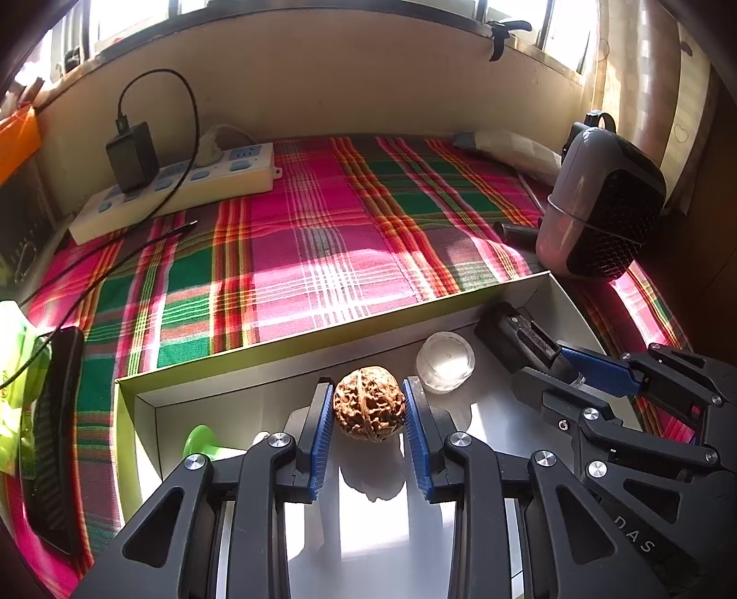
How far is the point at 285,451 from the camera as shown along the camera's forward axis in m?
0.072

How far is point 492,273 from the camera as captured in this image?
0.197 m

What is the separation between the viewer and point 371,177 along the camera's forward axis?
0.265 meters

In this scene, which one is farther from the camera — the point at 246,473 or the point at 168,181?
the point at 168,181

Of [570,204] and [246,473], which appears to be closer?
[246,473]

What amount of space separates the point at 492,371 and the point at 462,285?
0.065 m

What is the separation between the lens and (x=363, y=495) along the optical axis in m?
0.105

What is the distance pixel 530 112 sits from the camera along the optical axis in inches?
13.70

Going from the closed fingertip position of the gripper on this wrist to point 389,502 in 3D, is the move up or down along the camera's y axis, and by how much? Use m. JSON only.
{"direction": "down", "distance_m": 0.048}

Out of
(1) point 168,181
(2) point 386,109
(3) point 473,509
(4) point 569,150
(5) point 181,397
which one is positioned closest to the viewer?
(3) point 473,509

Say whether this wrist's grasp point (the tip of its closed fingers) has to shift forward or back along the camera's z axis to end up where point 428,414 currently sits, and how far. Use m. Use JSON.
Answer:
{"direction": "back", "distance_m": 0.040}

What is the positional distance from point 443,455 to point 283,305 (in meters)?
0.122

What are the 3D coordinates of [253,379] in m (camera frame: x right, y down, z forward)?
(-0.054, 0.031, 0.123)

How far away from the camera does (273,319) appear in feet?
0.506

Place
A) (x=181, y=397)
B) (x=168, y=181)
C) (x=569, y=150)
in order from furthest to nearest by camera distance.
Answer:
(x=168, y=181), (x=569, y=150), (x=181, y=397)

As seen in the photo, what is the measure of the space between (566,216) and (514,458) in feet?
0.573

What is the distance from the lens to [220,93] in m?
0.236

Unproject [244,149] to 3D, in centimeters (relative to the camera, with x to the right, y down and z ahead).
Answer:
(-13.1, -17.3, 24.3)

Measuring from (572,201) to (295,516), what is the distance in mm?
246

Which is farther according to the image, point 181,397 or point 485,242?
point 485,242

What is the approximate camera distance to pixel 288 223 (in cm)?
20.8

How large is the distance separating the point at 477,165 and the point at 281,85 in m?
0.277

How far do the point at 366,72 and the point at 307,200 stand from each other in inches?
8.86

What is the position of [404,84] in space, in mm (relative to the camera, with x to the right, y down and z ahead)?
(50, -315, 294)

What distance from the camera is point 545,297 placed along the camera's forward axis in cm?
15.4

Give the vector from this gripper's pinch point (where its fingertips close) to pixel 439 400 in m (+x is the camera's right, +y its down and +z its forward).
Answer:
(0.036, 0.009, 0.003)

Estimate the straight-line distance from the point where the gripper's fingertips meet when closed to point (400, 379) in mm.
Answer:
18
